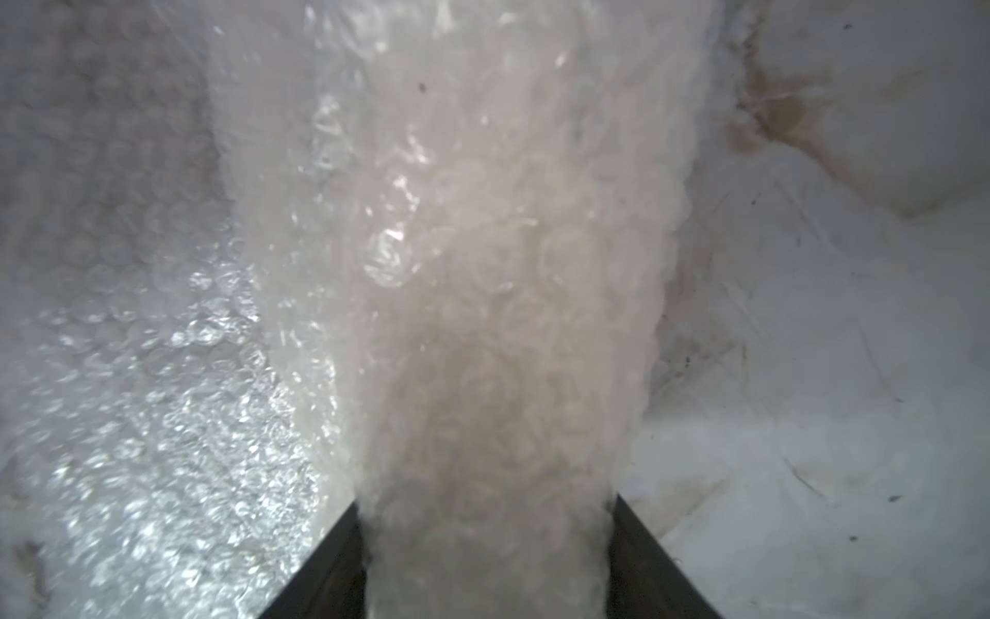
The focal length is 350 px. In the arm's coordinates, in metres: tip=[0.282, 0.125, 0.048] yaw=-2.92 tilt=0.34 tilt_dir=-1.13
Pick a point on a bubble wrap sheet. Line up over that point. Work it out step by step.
Bubble wrap sheet: at (163, 420)
Where the gripper would land: (498, 437)
Error right in the picture ≈ -0.133 m
Error up in the picture ≈ 0.002 m
Picture right, in the arm's axes = (cos(yaw), sin(yaw)) = (cos(-2.92), sin(-2.92)) = (-0.976, -0.220)
Picture up, in the arm's axes = (-sin(yaw), cos(yaw)) = (0.220, -0.976)
Move = error right × picture right + error up × picture up = -0.133 × (-0.976, -0.220) + 0.002 × (0.220, -0.976) = (0.130, 0.027) m
Target = tip + move = (0.282, 0.125) + (0.130, 0.027) = (0.412, 0.152) m
Length of the move = √(0.130² + 0.027²) = 0.133 m
Lined up before the move (within 0.02 m)? 0.133 ≥ 0.02, so no
